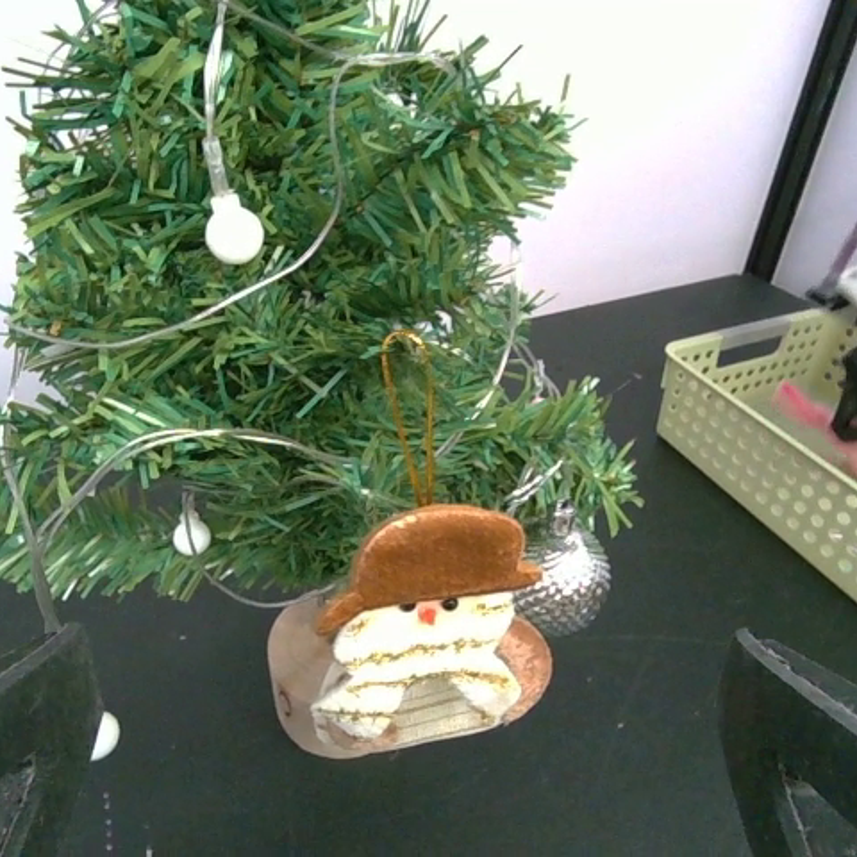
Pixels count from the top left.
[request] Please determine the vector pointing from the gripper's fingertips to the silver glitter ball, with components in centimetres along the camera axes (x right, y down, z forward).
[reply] (5.7, 2.8, 16.0)
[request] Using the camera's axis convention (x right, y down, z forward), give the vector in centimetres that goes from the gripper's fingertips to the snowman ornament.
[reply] (0.5, 1.7, 10.0)
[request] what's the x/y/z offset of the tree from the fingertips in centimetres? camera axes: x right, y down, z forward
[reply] (0.9, -10.3, 8.2)
